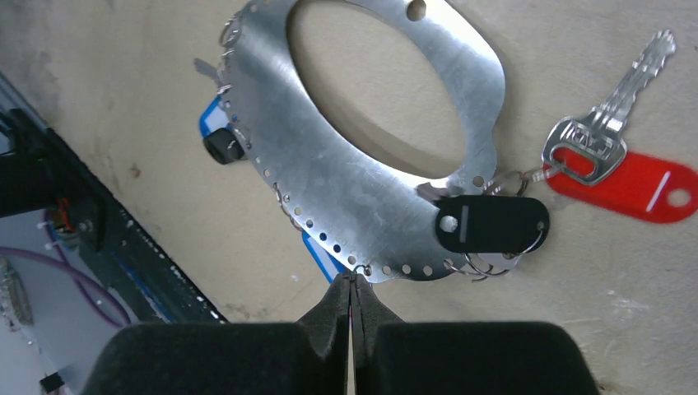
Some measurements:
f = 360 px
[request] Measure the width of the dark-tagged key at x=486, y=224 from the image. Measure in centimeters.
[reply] 2.3 centimeters.
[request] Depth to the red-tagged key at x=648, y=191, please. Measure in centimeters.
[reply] 12.5 centimeters.
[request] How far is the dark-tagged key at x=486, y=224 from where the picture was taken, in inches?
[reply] 5.8 inches.
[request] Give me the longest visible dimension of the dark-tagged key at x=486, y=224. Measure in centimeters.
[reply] 4.6 centimeters.
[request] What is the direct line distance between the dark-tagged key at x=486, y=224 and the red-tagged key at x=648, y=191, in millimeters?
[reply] 56 millimeters.
